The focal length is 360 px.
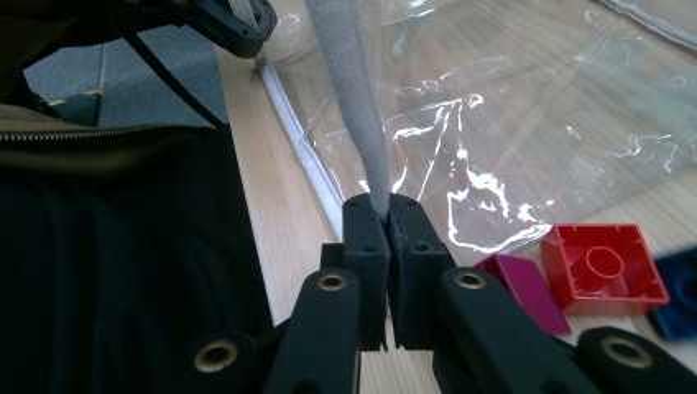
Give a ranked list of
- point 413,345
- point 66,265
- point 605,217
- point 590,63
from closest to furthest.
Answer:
point 413,345 → point 605,217 → point 66,265 → point 590,63

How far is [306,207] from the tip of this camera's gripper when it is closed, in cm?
8.4

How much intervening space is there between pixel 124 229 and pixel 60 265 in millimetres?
43

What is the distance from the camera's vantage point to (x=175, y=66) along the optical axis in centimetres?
131.1

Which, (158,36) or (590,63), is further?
(158,36)

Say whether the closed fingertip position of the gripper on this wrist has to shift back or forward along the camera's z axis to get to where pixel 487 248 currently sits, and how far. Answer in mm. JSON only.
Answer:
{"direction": "forward", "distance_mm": 54}

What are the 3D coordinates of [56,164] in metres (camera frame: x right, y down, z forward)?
(-0.198, -0.022, 0.241)

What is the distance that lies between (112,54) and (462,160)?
166.1 cm

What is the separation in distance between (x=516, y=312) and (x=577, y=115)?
186mm

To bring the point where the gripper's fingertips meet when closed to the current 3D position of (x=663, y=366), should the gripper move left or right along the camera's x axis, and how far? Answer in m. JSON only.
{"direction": "right", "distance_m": 0.036}

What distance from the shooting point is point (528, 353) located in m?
0.051

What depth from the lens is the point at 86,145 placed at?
26.0 centimetres

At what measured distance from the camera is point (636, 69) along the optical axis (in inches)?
8.45

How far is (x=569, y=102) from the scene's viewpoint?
0.208 m

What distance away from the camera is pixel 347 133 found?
0.215 meters

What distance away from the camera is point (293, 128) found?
0.732 feet

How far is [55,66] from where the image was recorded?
1.407m

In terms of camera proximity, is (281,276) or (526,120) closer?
(281,276)

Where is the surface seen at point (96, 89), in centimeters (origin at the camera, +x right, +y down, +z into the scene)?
(-92.3, -39.6, 130.0)

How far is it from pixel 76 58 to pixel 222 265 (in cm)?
166.0

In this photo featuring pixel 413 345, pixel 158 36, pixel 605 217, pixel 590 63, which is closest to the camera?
pixel 413 345

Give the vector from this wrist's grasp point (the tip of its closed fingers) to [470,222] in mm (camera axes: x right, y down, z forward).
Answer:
(51, 6, 62)

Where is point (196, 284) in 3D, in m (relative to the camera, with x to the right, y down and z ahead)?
(-0.099, 0.057, 0.233)

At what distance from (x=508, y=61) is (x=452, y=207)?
12.1 cm

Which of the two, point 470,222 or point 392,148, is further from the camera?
point 392,148

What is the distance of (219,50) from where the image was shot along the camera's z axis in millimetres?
281

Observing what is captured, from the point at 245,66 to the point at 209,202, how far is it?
0.109m
